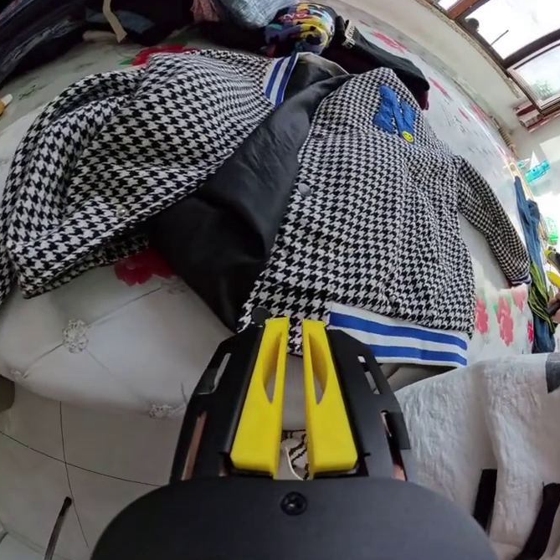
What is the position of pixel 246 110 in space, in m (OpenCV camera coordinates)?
(-0.040, -0.190, 0.230)

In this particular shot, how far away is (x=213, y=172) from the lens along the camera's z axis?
0.190 meters

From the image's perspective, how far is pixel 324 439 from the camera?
0.192 feet

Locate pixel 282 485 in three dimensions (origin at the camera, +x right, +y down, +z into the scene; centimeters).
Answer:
(-0.1, 4.8, 4.2)

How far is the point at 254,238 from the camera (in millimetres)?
176

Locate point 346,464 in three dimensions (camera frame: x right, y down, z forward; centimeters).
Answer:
(1.8, 5.2, 5.1)

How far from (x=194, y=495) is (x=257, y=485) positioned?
16mm

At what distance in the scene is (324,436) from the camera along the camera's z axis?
6.0 cm

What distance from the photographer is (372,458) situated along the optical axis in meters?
0.051

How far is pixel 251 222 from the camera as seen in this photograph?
0.173 m

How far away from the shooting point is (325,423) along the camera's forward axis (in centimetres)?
6.4

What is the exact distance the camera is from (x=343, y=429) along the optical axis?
0.200ft

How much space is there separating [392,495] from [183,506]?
51 millimetres

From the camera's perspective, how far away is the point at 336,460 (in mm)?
52
